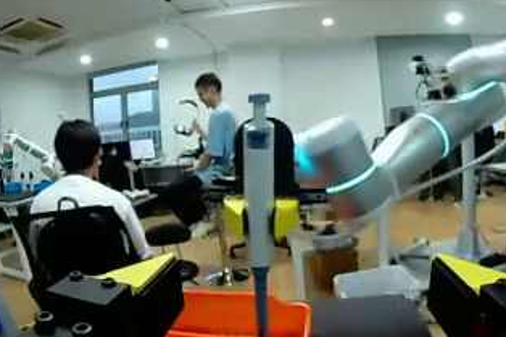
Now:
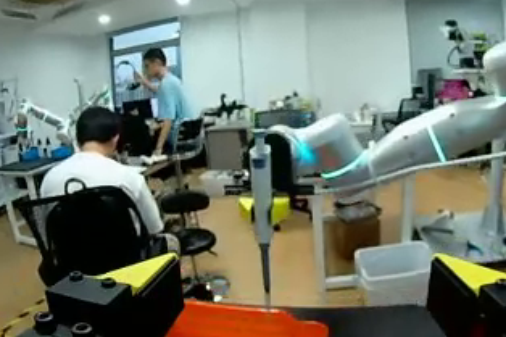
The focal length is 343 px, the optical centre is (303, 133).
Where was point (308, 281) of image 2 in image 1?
hidden
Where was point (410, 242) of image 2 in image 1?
[387, 267]
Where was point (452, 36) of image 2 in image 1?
[419, 70]
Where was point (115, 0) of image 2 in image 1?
[97, 40]
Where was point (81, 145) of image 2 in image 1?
[67, 174]
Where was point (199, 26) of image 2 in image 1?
[177, 70]
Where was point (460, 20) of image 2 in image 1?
[427, 55]
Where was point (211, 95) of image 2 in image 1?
[189, 138]
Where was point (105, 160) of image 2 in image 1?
[94, 183]
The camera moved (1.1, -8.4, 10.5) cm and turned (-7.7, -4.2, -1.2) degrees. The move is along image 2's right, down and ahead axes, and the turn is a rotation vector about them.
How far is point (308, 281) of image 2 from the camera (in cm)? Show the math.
In image 1: hidden, so can't triangulate
Depth ≈ 203.9 cm
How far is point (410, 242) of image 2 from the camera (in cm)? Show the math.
In image 1: (387, 267)
Lens distortion: too large to triangulate
Depth ≈ 180.7 cm
